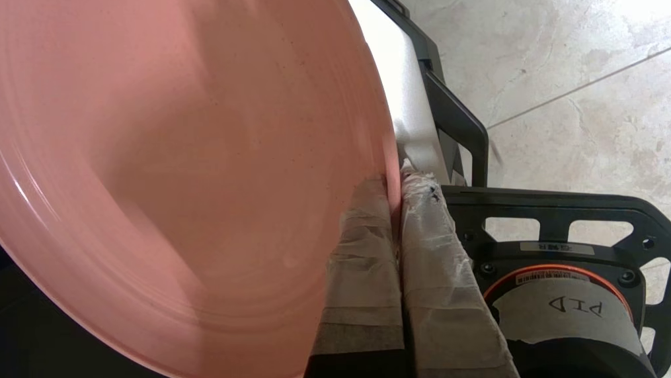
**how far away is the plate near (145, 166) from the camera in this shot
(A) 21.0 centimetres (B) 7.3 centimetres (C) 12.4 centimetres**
A

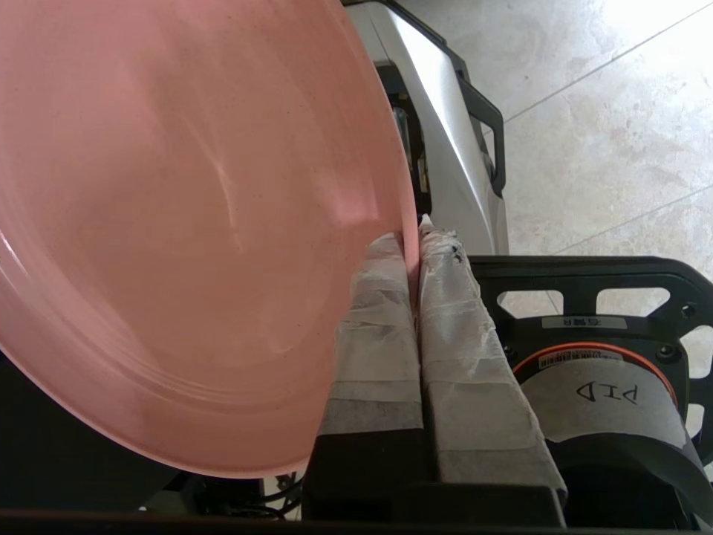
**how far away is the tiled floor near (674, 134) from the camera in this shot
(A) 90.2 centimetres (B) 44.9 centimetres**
A

